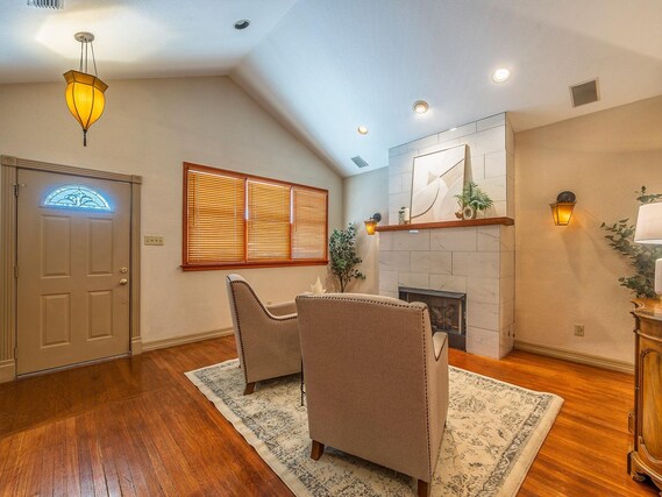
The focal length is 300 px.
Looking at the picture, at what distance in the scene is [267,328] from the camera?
2584mm

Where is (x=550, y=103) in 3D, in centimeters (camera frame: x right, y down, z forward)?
(243, -160, 327)

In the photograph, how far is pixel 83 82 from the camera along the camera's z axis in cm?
230

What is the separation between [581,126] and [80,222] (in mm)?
5625

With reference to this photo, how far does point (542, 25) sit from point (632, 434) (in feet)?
10.7

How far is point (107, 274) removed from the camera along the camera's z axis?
3424mm

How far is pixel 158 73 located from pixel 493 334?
510 cm

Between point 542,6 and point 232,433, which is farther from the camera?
point 542,6

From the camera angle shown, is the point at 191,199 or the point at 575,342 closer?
the point at 575,342

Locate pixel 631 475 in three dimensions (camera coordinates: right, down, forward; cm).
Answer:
(169, 128, 166)

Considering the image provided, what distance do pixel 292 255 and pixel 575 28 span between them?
437 centimetres

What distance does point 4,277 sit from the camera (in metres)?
2.86

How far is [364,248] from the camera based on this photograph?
18.3 feet

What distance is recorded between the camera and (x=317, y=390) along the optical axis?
1.72 meters

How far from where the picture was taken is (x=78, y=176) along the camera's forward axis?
10.6ft

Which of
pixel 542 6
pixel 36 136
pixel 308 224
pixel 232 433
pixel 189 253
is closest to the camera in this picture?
pixel 232 433

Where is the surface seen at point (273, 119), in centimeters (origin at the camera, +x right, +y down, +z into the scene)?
(-94, -214, 495)

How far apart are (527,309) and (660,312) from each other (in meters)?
2.21

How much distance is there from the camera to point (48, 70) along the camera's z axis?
9.22 feet

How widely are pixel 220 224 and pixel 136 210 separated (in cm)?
106

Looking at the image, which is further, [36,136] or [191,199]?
[191,199]

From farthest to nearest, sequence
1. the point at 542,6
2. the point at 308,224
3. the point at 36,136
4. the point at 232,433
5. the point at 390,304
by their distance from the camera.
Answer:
1. the point at 308,224
2. the point at 36,136
3. the point at 542,6
4. the point at 232,433
5. the point at 390,304

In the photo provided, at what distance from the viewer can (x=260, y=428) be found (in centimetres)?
211
